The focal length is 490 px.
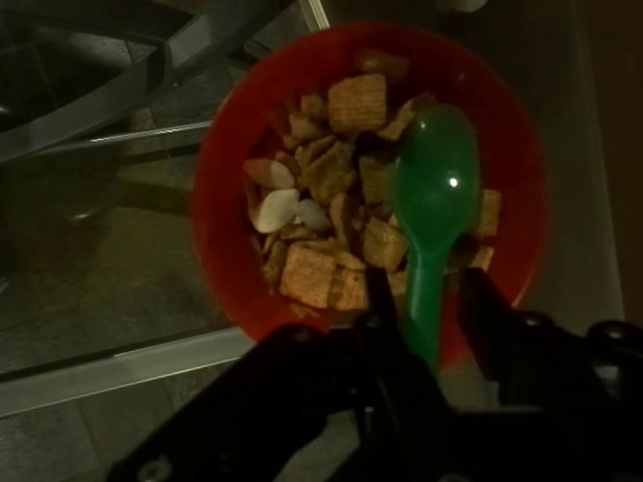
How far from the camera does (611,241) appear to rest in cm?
20.8

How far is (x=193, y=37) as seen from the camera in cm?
46.5

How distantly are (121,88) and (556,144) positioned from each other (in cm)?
53.8

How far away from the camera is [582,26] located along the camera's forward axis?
0.201 m

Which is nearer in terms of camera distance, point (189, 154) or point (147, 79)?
point (147, 79)

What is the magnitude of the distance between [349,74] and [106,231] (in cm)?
87.4

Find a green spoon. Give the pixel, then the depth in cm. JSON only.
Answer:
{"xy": [435, 178], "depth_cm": 15.9}

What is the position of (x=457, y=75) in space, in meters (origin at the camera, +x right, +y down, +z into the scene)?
(0.045, -0.054, 0.161)

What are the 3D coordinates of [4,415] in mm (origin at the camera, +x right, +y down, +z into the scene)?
(-135, 74, 214)

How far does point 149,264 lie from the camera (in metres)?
0.952

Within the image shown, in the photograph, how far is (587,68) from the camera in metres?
0.204

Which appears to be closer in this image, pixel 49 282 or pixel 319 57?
pixel 319 57

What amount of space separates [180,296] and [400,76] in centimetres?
87.4

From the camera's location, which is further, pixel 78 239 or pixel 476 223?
pixel 78 239

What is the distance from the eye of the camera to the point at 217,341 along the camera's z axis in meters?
0.223

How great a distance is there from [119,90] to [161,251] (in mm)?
409

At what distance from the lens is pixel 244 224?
0.177 meters

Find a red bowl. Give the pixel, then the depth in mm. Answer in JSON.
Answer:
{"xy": [218, 201], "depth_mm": 165}

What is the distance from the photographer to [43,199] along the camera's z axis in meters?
0.917
